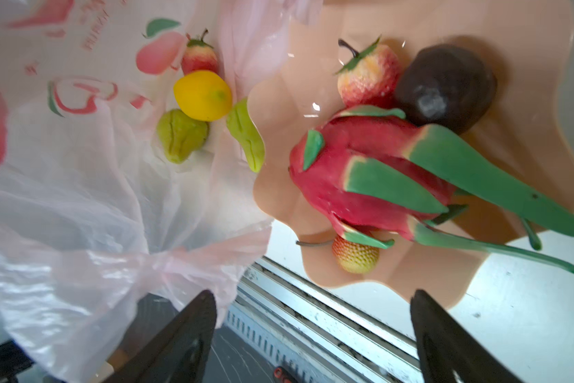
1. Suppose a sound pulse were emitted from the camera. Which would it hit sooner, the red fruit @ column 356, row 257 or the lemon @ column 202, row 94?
The red fruit
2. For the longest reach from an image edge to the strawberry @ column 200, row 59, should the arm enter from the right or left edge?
Right
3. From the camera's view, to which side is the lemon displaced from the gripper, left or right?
Left
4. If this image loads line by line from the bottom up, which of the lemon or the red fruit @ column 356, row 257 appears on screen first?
The red fruit
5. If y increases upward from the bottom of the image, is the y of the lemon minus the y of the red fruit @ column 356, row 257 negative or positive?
Positive
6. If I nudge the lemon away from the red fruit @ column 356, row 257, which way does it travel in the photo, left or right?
Left
